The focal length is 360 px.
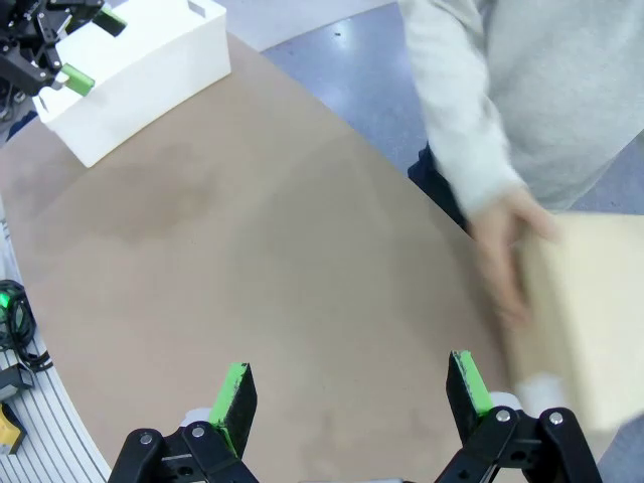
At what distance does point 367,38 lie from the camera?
83.06 inches

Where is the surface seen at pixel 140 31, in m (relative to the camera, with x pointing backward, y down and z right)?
(-0.605, -0.463, -0.382)

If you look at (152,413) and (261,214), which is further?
(261,214)

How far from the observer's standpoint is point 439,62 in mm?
365

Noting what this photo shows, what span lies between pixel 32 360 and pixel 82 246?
28.3 centimetres

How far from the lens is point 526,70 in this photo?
387 mm

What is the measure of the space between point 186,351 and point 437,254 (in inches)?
14.24

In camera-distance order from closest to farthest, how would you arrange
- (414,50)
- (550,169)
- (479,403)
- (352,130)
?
(479,403) → (414,50) → (550,169) → (352,130)

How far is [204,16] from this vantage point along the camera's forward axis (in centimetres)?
56.7

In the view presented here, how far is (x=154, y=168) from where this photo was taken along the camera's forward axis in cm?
54.5

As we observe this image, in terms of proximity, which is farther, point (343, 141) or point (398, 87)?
point (398, 87)

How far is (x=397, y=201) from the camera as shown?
0.523m

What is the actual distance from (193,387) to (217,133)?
0.400m

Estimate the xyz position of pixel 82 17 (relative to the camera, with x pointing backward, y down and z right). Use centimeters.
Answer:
(-26.2, -24.2, -24.8)

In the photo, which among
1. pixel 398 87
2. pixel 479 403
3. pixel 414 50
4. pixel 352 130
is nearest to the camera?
pixel 479 403

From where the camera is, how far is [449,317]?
0.456 meters

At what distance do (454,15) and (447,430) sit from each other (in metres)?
0.516

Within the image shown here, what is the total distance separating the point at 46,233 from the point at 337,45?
2116 millimetres

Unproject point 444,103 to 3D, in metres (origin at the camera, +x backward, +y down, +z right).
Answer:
(-0.367, -0.164, 0.137)

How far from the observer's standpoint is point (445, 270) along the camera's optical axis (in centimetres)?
48.2

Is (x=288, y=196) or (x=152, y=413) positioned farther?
(x=288, y=196)

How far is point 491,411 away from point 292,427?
364mm

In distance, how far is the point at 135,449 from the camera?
7.8 centimetres
